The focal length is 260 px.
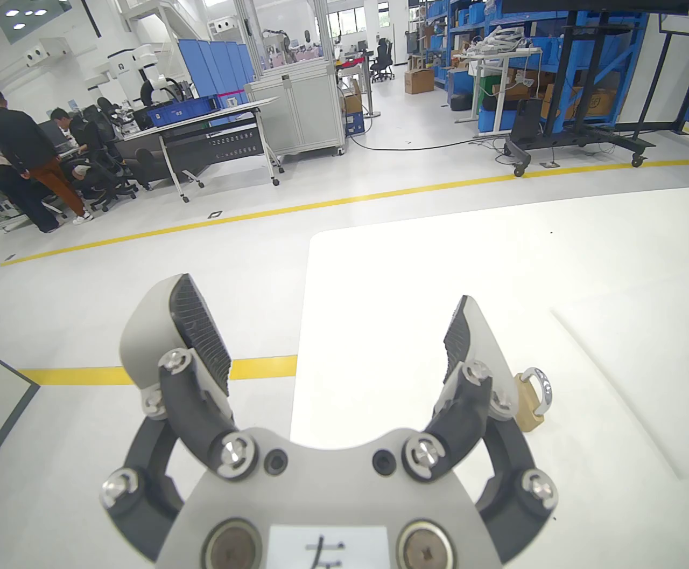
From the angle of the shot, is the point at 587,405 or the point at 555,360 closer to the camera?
the point at 587,405

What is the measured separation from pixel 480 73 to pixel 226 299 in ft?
12.231

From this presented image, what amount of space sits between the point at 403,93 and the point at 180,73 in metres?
5.217

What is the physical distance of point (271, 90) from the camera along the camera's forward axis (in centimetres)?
266.2

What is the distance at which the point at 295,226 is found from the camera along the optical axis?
2.035 meters

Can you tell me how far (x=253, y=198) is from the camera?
2.563m

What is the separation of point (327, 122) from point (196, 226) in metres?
1.852

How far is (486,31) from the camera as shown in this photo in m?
3.043

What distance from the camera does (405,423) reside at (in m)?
0.257

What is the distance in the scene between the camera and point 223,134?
2623 mm

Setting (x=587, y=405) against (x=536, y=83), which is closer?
(x=587, y=405)

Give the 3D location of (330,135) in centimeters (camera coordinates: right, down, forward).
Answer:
(-5.4, -176.4, 299.1)

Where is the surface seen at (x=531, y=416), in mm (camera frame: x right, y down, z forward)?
(171, 114, 215)

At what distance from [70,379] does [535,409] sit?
2.039 meters

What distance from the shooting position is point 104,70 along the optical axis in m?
3.063

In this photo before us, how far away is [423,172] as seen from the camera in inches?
91.30

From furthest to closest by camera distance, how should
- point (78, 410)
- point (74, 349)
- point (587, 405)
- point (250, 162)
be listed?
point (250, 162), point (74, 349), point (78, 410), point (587, 405)
